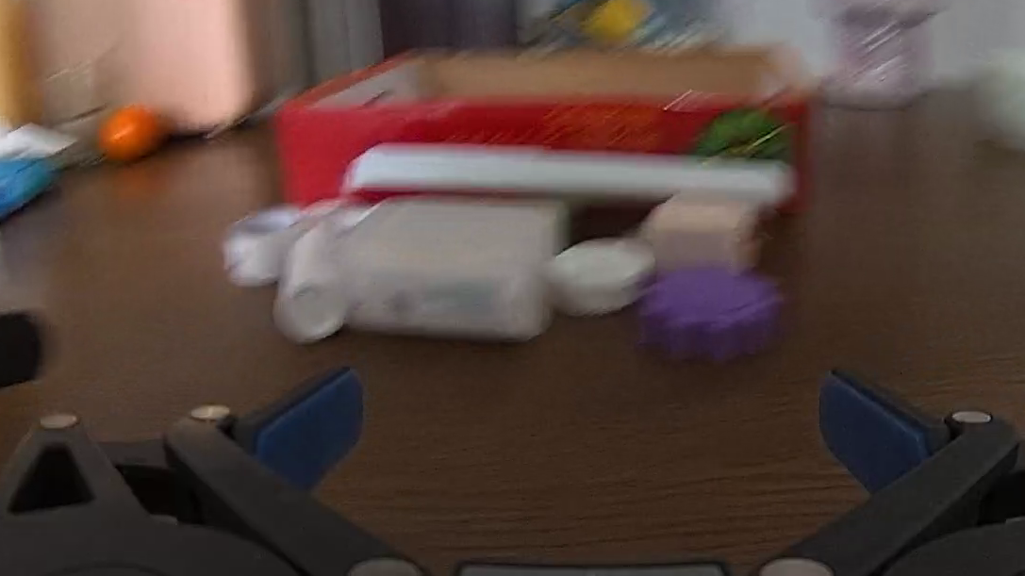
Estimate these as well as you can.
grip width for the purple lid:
2.2 inches
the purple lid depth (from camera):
10.3 inches
